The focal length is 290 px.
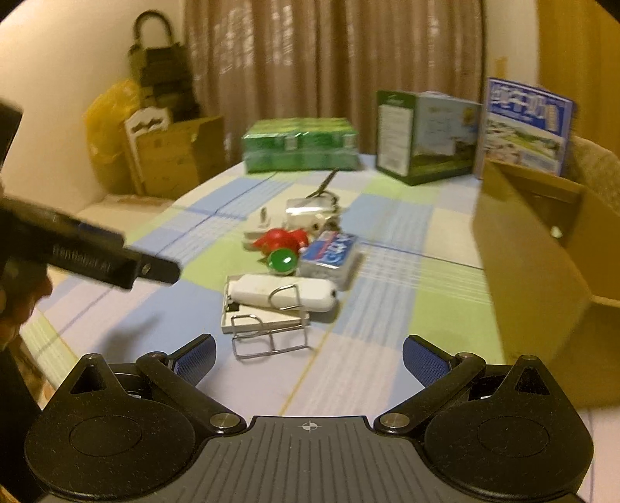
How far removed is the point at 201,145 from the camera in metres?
1.157

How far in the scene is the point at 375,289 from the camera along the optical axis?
32.8 cm

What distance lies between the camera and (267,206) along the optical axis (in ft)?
1.692

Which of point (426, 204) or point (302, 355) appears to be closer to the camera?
point (302, 355)

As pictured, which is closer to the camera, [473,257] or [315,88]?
[473,257]

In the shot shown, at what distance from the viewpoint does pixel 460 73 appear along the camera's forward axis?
1.107 m

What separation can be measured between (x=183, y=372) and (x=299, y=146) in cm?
61.4

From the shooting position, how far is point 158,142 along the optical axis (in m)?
1.149

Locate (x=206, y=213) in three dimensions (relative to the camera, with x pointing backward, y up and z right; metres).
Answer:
(-0.507, 0.100, -0.189)

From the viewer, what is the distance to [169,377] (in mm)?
72

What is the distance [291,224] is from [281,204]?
9.6 centimetres

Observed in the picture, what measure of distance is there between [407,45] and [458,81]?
32.7 centimetres

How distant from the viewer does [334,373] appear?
239 mm

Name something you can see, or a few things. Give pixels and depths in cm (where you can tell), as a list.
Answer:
- green-capped jar [283, 261]: 31.8 cm
- blue packet [329, 252]: 33.9 cm
- red toy [281, 240]: 35.1 cm
- bent wire rack [269, 333]
- open cardboard box [543, 271]: 17.8 cm

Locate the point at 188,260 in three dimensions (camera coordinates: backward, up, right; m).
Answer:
(-0.387, 0.011, -0.171)

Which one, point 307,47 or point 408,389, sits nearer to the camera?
point 408,389

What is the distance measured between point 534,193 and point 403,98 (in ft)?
1.049

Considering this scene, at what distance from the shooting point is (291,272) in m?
0.320
